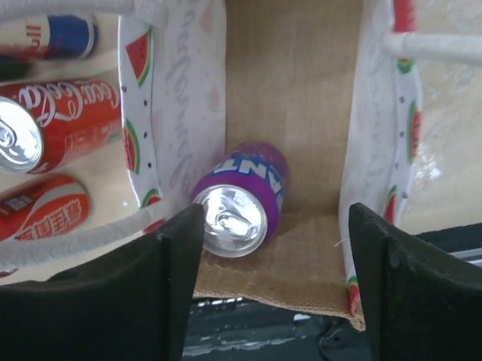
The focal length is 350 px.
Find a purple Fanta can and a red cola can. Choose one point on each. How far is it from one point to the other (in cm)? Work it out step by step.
Purple Fanta can: pixel (241, 193), depth ≈ 22.8 cm
Red cola can: pixel (47, 124), depth ≈ 23.1 cm
Offset in the image plane ≈ 13.9 cm
Depth offset = 23.1 − 22.8 = 0.3 cm
Straight-line distance = √(offset in the image plane² + depth offset²) = √(13.9² + 0.3²) = 13.9 cm
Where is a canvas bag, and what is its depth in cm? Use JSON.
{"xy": [302, 72], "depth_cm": 30.8}
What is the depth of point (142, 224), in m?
0.195
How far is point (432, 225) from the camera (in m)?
0.345
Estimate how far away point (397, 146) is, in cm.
19.9
